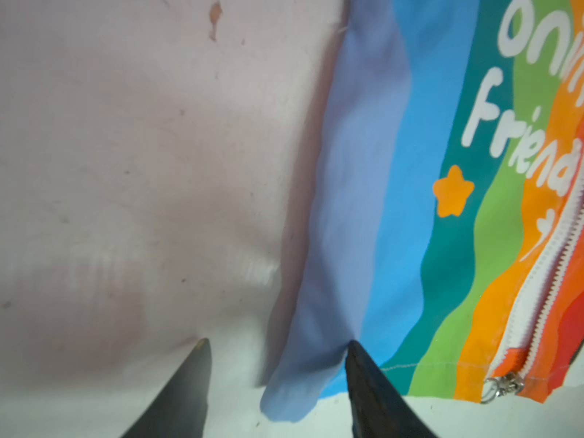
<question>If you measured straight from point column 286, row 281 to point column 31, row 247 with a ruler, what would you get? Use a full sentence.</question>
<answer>Between point column 286, row 281 and point column 31, row 247, the distance is 90 mm.</answer>
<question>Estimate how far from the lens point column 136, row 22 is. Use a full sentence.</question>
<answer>Point column 136, row 22 is at a depth of 69 mm.</answer>
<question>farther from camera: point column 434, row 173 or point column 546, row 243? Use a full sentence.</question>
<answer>Of point column 434, row 173 and point column 546, row 243, the one farther from the camera is point column 546, row 243.</answer>
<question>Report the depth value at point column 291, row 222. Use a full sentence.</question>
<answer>From where the picture was taken, point column 291, row 222 is about 103 mm away.</answer>
